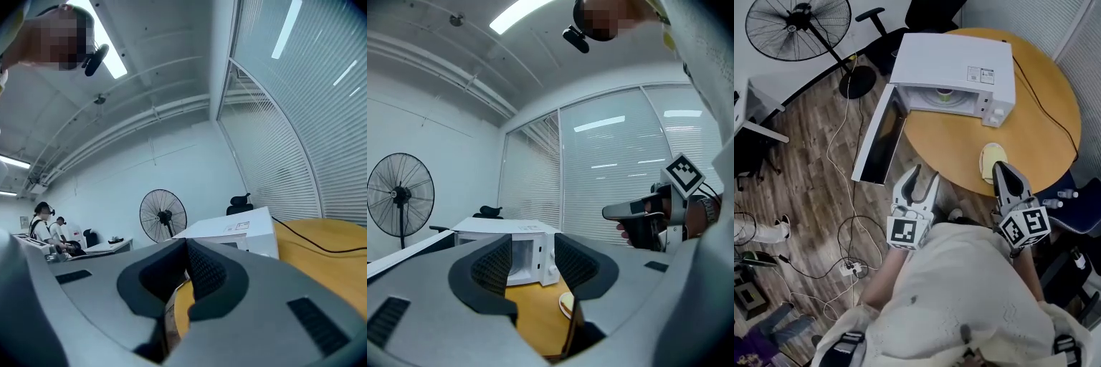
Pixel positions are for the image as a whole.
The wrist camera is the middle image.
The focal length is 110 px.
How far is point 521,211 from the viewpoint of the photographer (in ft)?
4.881

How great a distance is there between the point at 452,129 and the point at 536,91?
72.16 inches

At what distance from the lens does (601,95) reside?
1.186 metres

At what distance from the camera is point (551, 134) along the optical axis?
1.479 m

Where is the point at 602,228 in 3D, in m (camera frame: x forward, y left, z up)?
(0.981, -0.510, -0.436)

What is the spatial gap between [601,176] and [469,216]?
6.565ft

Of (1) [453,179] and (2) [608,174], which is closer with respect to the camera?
(2) [608,174]

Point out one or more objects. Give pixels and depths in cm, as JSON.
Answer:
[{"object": "microwave", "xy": [507, 228], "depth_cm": 43.6}]

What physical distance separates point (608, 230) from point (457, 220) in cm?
203.8

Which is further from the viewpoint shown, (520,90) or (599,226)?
(520,90)

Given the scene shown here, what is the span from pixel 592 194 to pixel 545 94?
194.1 cm

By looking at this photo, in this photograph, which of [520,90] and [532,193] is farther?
[520,90]

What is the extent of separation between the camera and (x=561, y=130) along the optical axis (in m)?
1.396

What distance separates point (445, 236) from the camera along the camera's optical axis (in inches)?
8.54

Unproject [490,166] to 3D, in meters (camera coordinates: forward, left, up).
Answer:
(1.917, 1.178, 0.337)

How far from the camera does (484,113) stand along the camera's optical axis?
1.849m

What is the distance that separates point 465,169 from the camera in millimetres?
1485

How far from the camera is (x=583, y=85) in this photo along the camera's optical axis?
133.2 cm
